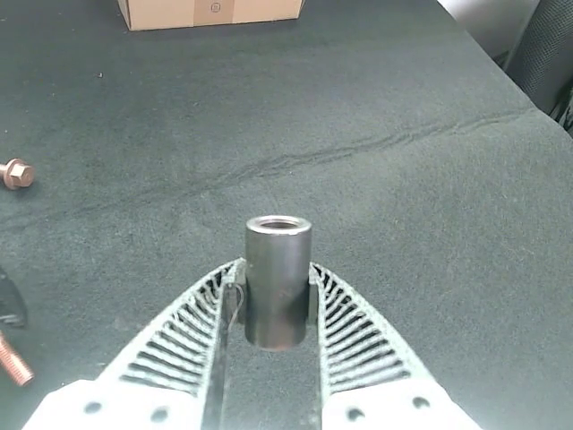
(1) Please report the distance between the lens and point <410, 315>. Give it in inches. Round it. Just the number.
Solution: 12
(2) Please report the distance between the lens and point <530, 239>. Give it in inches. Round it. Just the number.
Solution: 14
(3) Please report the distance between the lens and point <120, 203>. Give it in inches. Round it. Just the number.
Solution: 11
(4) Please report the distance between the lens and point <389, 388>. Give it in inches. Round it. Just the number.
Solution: 3
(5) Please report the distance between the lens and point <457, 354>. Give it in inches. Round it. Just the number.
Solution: 11
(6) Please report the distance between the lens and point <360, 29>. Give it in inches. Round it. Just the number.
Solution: 19
